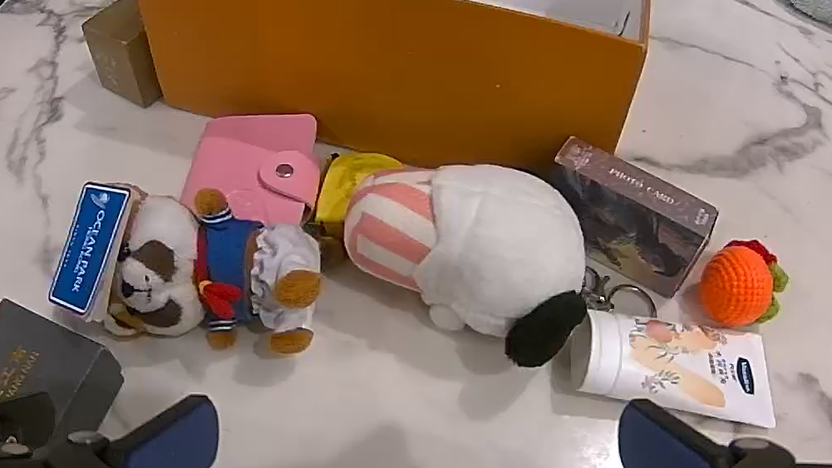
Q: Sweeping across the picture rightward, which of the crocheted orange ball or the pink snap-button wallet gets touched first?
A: the pink snap-button wallet
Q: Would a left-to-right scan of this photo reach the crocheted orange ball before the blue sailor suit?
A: no
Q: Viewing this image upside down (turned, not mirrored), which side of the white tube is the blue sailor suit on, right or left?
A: right
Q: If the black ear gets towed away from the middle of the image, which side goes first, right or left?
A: right
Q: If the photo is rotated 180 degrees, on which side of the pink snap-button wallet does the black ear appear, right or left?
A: left
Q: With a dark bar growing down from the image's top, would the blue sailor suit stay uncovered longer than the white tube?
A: no
